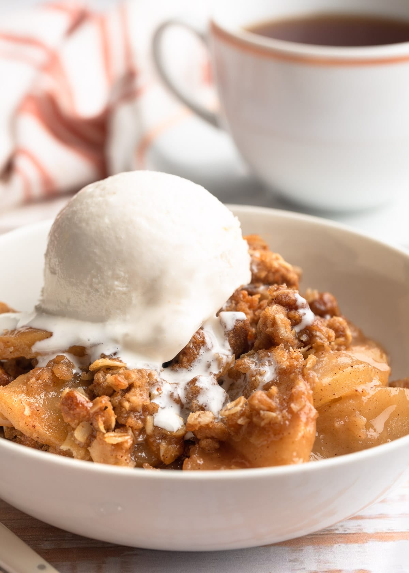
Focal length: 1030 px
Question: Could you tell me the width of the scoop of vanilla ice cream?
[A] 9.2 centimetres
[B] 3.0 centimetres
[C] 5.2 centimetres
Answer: C

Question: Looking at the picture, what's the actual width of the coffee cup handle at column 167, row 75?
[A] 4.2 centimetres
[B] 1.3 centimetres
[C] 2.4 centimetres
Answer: C

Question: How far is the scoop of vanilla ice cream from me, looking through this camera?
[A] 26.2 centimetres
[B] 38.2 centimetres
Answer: A

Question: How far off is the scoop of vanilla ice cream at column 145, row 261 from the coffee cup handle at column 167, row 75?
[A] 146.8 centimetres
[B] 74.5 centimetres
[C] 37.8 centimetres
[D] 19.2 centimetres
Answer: D

